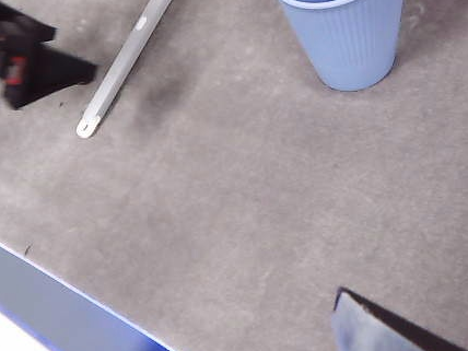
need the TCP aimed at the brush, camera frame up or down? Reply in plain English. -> Pointing the TCP at the brush means moving it in the image up.
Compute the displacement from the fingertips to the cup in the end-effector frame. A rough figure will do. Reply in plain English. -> Reaching the cup means the fingers travel 4 inches right, 3 inches up and 7 inches forward.
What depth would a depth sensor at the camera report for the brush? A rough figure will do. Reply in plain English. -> Looking through the camera, the brush is about 19 inches away.
